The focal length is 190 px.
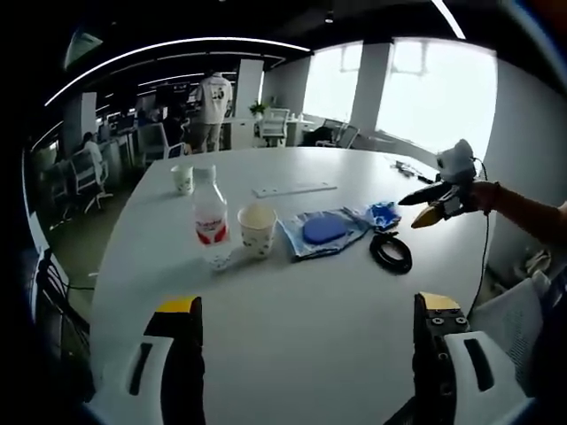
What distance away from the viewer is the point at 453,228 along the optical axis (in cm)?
53.9

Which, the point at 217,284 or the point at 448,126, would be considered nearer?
the point at 217,284

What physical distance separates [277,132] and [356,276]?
3.28 meters

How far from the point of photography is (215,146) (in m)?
2.39

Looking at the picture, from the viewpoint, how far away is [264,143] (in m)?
3.15

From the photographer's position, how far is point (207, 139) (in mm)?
2273

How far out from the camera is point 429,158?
1919 mm

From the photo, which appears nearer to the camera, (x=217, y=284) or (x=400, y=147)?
(x=217, y=284)

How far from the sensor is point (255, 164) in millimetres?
772

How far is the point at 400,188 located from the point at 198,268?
2.810 ft

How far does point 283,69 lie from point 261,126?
334.8cm

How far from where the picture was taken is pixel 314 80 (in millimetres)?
3595

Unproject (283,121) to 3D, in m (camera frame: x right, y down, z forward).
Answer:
(-0.344, -1.754, 3.046)

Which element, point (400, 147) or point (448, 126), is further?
point (400, 147)

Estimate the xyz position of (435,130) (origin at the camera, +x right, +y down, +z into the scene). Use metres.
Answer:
(1.740, -1.155, 1.784)

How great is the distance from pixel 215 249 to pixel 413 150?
2659mm

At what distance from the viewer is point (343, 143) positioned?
213.7 centimetres

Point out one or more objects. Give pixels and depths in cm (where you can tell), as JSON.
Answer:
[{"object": "paper cup", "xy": [258, 228], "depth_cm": 28.3}, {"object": "standing person", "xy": [214, 102], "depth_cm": 195.2}, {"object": "blue packet", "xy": [384, 214], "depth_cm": 50.4}, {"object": "long white strip", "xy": [295, 188], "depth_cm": 61.2}, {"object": "coiled black cable", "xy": [391, 251]}, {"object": "clear bag", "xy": [322, 230]}]
